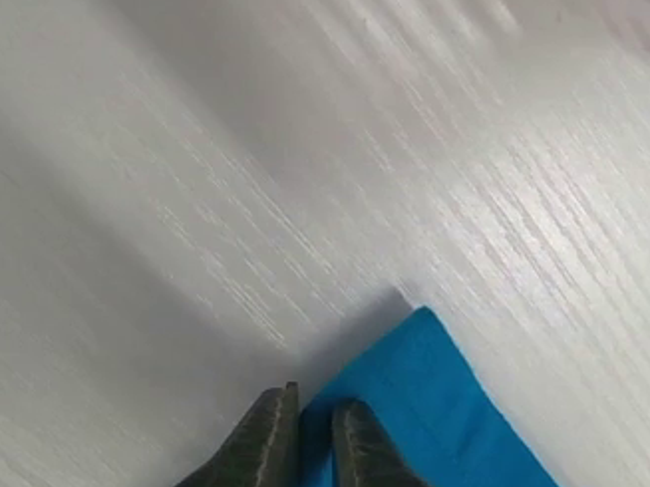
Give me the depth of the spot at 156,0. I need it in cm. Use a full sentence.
Seen from the camera, the spot at 156,0 lies at a depth of 14 cm.

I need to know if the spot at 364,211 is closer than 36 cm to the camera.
yes

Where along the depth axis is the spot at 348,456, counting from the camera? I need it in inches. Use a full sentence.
The spot at 348,456 lies at roughly 4 in from the camera.

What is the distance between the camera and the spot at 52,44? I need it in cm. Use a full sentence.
The z-distance from the camera to the spot at 52,44 is 14 cm.

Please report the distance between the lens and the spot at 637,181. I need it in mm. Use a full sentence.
In this image, the depth of the spot at 637,181 is roughly 163 mm.

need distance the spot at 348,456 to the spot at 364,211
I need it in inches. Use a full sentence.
The spot at 364,211 lies at a distance from the spot at 348,456 of about 2 in.

